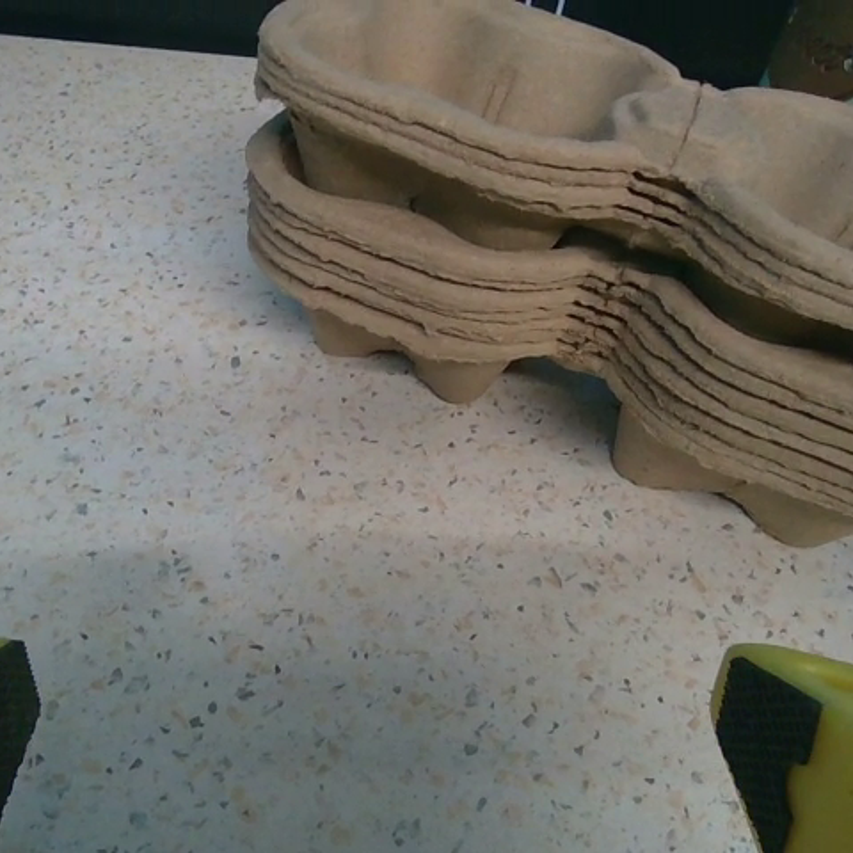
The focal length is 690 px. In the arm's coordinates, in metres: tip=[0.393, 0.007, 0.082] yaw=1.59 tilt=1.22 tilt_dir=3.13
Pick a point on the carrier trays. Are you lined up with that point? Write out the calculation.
Carrier trays: at (590, 267)
Going straight down, the gripper lands at: (335, 815)
Gap right in the image ≈ 0.052 m
Gap up in the image ≈ 0.100 m
Image right, in the arm's axes = (cos(yaw), sin(yaw)) = (cos(1.59), sin(1.59)) = (-0.019, 1.000)
Image up, in the arm's axes = (-sin(yaw), cos(yaw)) = (-1.000, -0.019)
Move = gap right × image right + gap up × image up = 0.052 × (-0.019, 1.000) + 0.100 × (-1.000, -0.019) = (-0.101, 0.050) m
Target = tip + move = (0.393, 0.007) + (-0.101, 0.050) = (0.292, 0.057) m
Length of the move = √((-0.101)² + 0.050²) = 0.113 m
Lined up (within 0.02 m)? 0.113 ≥ 0.02, so no
